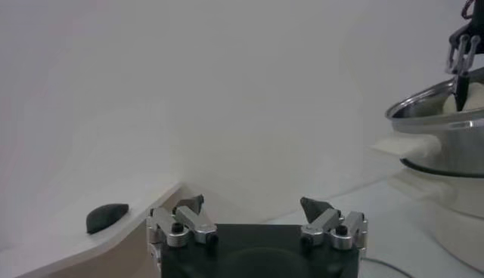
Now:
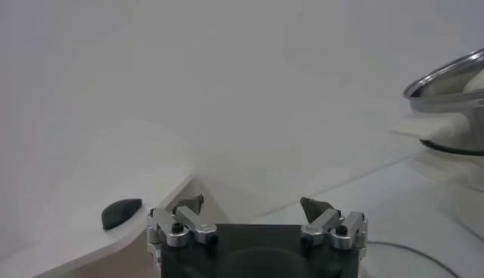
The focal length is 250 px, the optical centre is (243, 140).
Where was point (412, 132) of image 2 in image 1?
[391, 151]
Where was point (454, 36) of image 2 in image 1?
[437, 63]
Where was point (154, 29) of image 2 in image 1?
[152, 38]
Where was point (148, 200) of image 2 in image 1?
[135, 206]
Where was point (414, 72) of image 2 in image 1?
[399, 94]
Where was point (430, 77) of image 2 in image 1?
[411, 100]
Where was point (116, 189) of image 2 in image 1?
[103, 194]
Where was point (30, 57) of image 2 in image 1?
[27, 58]
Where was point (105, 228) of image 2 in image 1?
[89, 232]
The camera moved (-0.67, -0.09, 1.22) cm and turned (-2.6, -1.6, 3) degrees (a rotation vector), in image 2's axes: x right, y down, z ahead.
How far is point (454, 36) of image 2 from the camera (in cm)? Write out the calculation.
Match in image 1: (437, 63)
Lens distortion: small
Corrected for the turn = (437, 63) rotated by (2.6, 1.6, -3) degrees = (447, 38)
Parallax in x = 447 − 454 = -7 px, too small to triangulate
Depth by eye ≈ 57.4 cm
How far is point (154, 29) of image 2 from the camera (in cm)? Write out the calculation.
Match in image 1: (152, 38)
Lens distortion: small
Corrected for the turn = (152, 38) rotated by (2.6, 1.6, -3) degrees = (153, 30)
Parallax in x = 153 − 154 = -1 px, too small to triangulate
Depth by eye ≈ 63.0 cm
